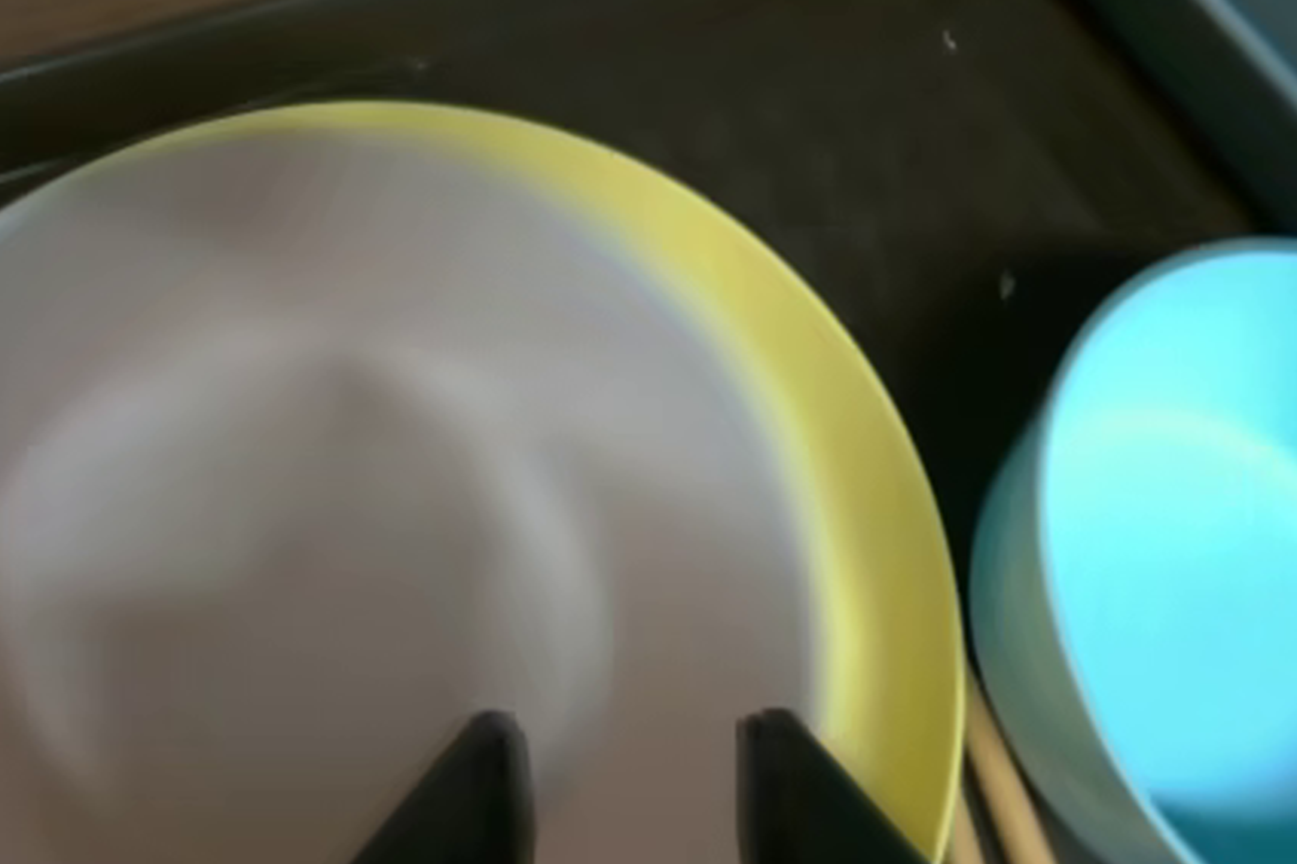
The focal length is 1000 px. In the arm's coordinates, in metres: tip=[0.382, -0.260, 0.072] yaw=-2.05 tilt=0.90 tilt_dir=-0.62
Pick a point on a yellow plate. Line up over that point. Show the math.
Yellow plate: at (874, 541)
Going straight down, the gripper lands at: (531, 802)
Error right in the image ≈ 0.057 m
Error up in the image ≈ 0.043 m
Image right, in the arm's axes = (cos(yaw), sin(yaw)) = (cos(-2.05), sin(-2.05)) = (-0.461, -0.887)
Image up, in the arm's axes = (-sin(yaw), cos(yaw)) = (0.887, -0.461)
Move = error right × image right + error up × image up = 0.057 × (-0.461, -0.887) + 0.043 × (0.887, -0.461) = (0.012, -0.070) m
Goal = tip + move = (0.382, -0.260) + (0.012, -0.070) = (0.394, -0.330) m
Length of the move = √(0.012² + (-0.070)²) = 0.071 m
Lined up before moving (within 0.02 m)? 0.071 ≥ 0.02, so no
